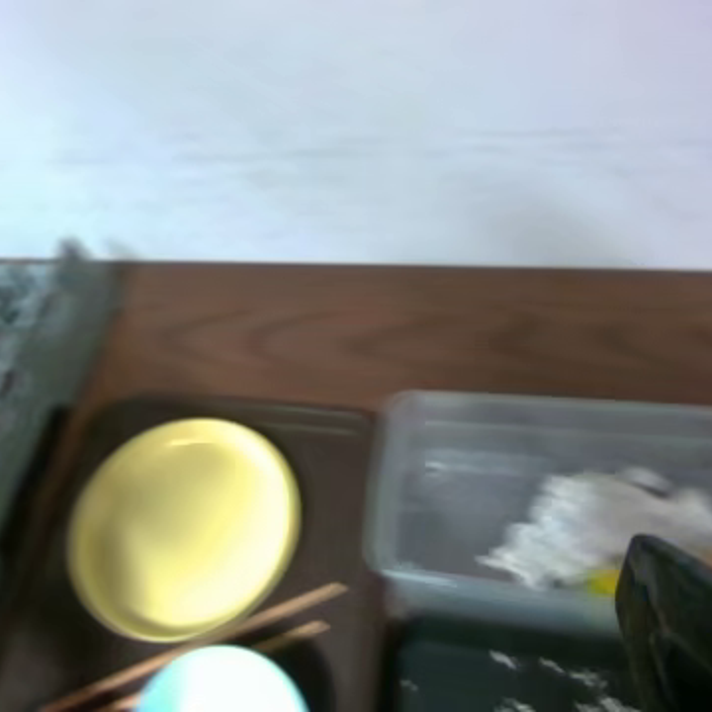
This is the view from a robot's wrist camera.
Relative to the gripper, the wooden chopstick seen at [331, 590] is on the right.
The approach depth from the fingertips to the wooden chopstick seen at [331, 590] is about 29 cm.
